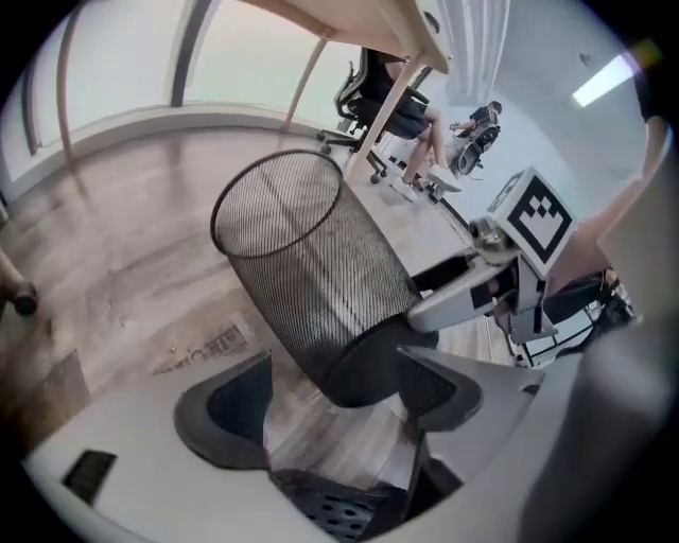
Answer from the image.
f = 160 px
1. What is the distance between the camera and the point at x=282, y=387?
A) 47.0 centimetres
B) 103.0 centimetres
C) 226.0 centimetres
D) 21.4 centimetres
D) 21.4 centimetres
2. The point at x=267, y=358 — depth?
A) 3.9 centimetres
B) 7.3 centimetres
B) 7.3 centimetres
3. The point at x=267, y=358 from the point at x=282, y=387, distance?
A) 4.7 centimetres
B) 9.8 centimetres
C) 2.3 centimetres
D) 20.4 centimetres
D) 20.4 centimetres
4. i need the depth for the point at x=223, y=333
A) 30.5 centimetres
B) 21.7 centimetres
B) 21.7 centimetres
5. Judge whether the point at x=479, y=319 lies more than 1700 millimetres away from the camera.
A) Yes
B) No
B) No
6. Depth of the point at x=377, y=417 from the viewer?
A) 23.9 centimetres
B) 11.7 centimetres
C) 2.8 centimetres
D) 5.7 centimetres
A) 23.9 centimetres
